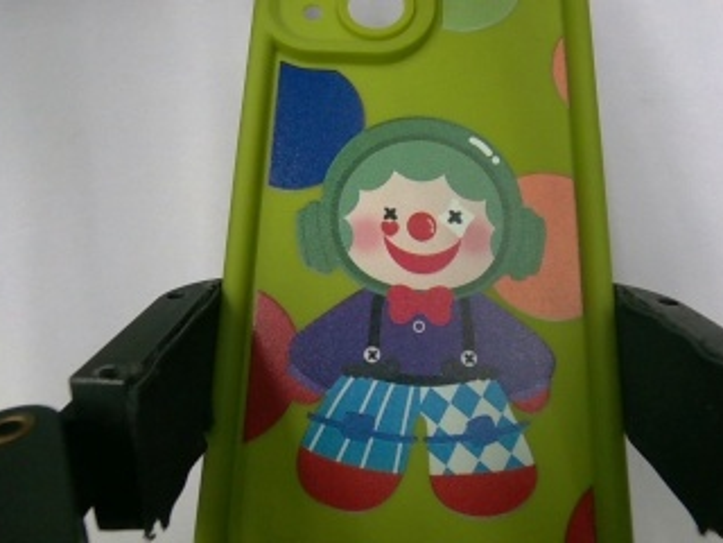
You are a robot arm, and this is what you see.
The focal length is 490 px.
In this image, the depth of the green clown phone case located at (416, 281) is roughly 0.082 m.
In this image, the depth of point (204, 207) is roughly 0.178 m.
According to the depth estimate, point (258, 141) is 0.088 m from the camera.
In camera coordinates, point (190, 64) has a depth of 0.194 m.
